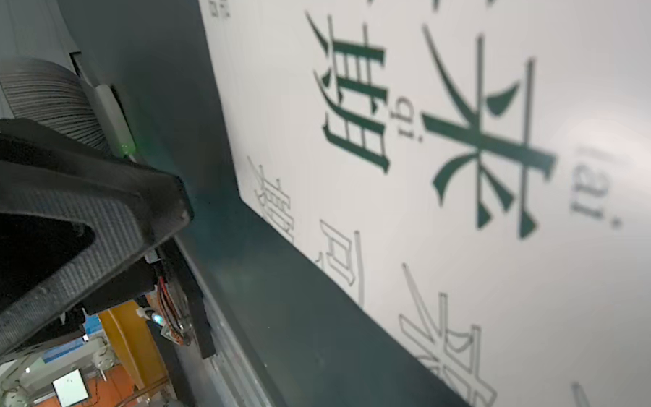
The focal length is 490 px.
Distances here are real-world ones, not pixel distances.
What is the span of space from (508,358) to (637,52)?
0.045 meters

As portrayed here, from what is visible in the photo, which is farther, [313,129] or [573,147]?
[313,129]

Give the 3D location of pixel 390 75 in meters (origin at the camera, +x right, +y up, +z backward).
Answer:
(0.010, 0.018, -0.076)

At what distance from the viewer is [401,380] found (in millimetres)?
106

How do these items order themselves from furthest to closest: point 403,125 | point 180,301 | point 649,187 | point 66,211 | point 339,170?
point 180,301
point 66,211
point 339,170
point 403,125
point 649,187

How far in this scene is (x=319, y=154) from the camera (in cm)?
10.6

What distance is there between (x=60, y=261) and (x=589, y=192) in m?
0.153

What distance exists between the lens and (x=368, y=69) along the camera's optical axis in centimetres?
8.0

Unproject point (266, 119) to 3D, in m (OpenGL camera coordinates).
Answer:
(-0.014, 0.019, -0.127)

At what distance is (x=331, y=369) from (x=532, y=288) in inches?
3.71

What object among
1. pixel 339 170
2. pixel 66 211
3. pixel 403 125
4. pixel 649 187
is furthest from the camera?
pixel 66 211

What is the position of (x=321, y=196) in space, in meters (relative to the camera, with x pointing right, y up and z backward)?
(0.000, 0.001, -0.113)

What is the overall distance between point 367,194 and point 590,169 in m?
0.047

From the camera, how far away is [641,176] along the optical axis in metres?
0.046

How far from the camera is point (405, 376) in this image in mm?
103

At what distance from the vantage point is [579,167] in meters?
0.051

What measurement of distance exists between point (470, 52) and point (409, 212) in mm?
30

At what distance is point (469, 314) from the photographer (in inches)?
3.00

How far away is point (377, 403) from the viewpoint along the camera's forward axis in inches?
4.81

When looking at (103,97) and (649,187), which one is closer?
(649,187)

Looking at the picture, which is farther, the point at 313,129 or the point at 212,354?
the point at 212,354

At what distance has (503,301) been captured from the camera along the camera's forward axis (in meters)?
0.068

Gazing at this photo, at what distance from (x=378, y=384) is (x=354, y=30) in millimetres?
78
